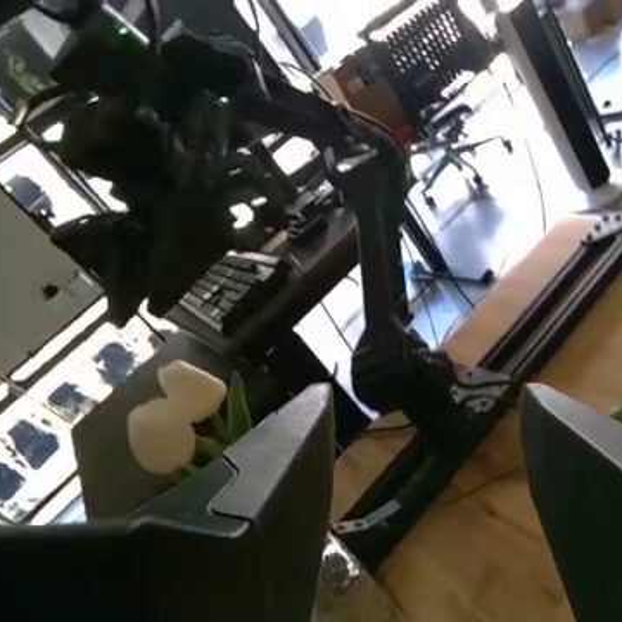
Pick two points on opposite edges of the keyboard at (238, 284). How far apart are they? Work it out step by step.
Real span ≈ 15.6 cm
Endpoints: (204, 320), (268, 255)
Apparent span = √((268 - 204)² + (320 - 255)²) = 91 px
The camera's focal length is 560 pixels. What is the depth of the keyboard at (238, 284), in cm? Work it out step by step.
Distance from the camera = focal length × real span / apparent span = 560 × 15.6 / 91 = 96.0 cm
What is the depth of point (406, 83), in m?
2.24
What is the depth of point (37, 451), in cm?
282.9
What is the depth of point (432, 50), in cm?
227.7
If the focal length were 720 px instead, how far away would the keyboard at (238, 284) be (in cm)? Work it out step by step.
Distance from the camera = focal length × real span / apparent span = 720 × 15.6 / 91 = 123.4 cm
